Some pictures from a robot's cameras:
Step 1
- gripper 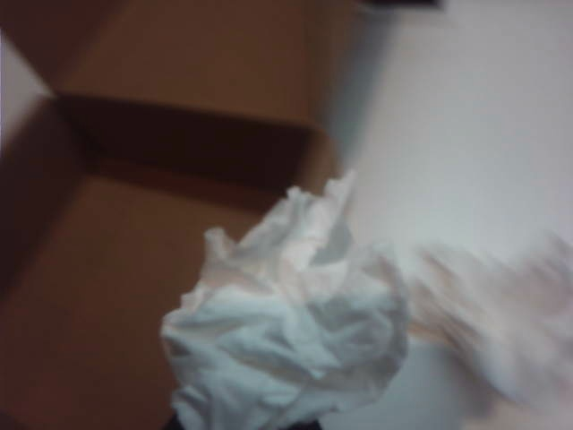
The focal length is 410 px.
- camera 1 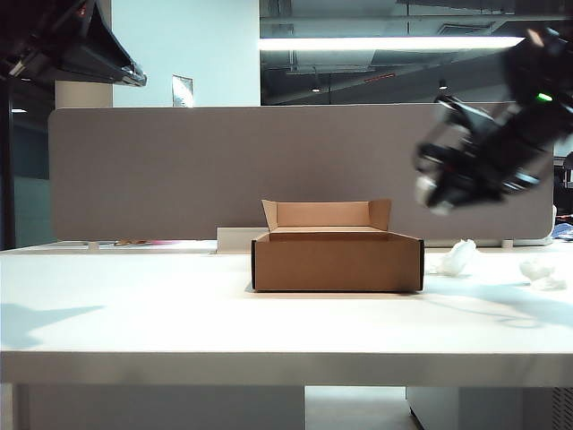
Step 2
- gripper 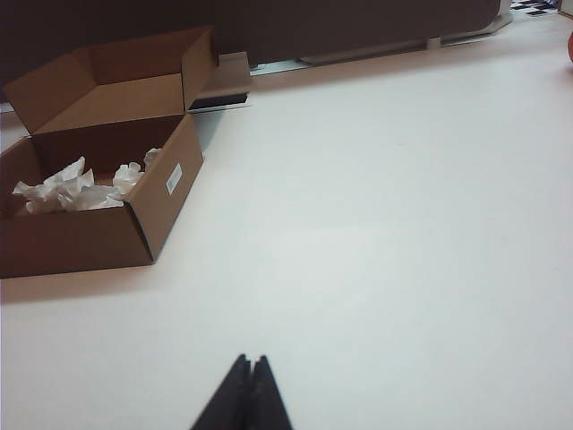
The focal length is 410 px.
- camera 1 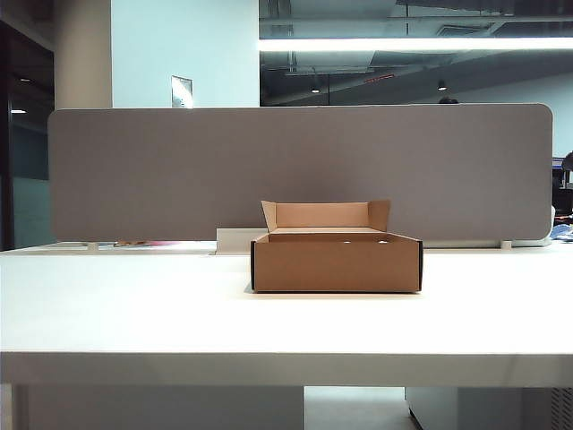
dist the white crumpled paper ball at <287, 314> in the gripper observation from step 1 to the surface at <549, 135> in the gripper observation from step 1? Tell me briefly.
Straight line: 23.8 centimetres.
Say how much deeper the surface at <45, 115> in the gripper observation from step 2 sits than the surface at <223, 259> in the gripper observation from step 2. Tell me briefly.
Looks like 17.6 centimetres.
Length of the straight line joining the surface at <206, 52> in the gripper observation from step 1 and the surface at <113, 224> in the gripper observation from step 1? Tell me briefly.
I'd say 13.4 centimetres.
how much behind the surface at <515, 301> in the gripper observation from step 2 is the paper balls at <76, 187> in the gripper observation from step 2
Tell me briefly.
The gap is 12.1 centimetres.
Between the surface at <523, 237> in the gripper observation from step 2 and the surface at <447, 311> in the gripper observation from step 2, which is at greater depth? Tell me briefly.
The surface at <523, 237> in the gripper observation from step 2.
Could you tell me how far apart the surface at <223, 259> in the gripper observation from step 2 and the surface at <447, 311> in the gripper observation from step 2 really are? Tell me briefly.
They're about 17.5 centimetres apart.
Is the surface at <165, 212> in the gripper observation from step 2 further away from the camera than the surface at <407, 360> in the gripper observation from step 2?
Yes
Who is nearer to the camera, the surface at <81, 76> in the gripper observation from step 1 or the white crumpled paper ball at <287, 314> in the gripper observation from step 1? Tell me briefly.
The white crumpled paper ball at <287, 314> in the gripper observation from step 1, it seems.
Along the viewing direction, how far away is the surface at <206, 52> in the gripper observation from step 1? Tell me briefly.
26.6 centimetres, roughly.
